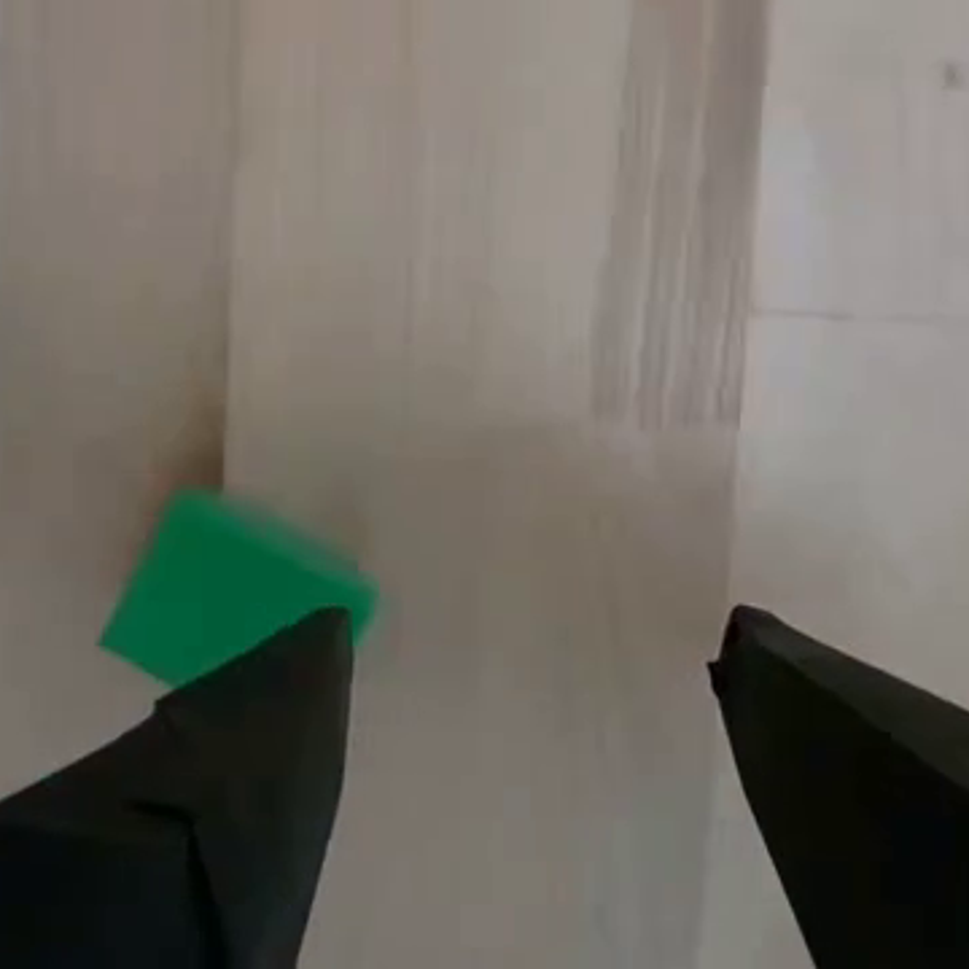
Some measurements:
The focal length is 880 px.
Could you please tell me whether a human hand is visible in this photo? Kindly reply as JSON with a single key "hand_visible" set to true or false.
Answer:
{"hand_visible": false}
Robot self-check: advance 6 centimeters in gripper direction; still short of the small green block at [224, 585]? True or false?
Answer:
False.
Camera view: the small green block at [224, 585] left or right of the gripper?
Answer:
Left.
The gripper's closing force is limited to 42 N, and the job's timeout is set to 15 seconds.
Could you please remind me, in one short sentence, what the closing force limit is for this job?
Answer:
The closing force limit is 42 N.
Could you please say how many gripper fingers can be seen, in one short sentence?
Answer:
There are two gripper fingers in view.
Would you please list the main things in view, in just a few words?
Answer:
Green block, two dark gripper fingers, wood-look surface
